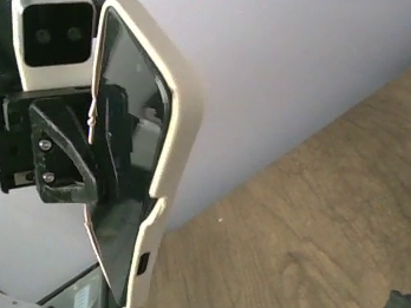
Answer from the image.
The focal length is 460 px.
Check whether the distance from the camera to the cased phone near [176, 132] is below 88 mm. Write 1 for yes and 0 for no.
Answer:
0
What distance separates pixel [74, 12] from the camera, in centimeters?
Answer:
25.8 cm
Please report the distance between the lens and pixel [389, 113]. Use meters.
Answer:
0.705 m
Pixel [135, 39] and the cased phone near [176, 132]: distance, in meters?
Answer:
0.040 m
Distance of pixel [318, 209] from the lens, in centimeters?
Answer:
65.1 cm
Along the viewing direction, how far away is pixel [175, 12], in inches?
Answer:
28.4 in
